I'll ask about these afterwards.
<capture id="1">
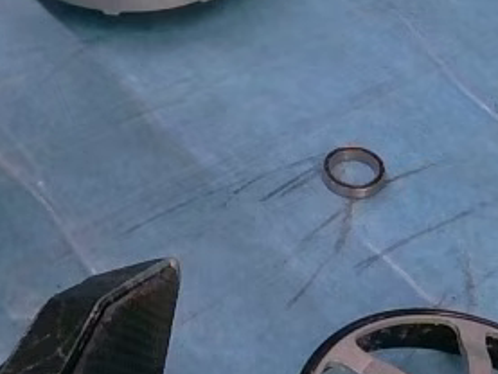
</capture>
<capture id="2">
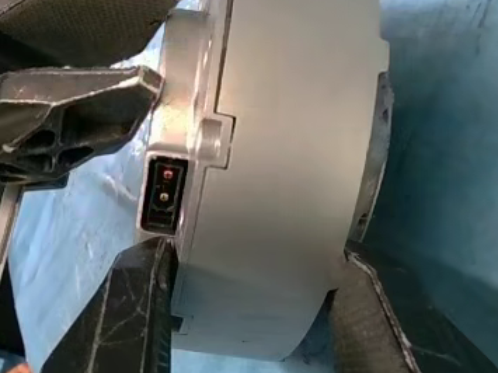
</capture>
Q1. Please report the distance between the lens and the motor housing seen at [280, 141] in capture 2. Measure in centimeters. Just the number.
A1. 8.6

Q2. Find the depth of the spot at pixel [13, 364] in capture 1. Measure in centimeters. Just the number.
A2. 7.4

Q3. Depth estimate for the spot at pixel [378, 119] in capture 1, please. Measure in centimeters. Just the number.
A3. 24.0

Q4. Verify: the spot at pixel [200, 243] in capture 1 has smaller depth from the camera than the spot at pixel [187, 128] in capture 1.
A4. yes

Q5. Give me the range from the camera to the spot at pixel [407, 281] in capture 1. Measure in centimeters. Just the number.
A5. 19.8

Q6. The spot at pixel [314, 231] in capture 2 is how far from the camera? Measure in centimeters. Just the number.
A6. 8.8

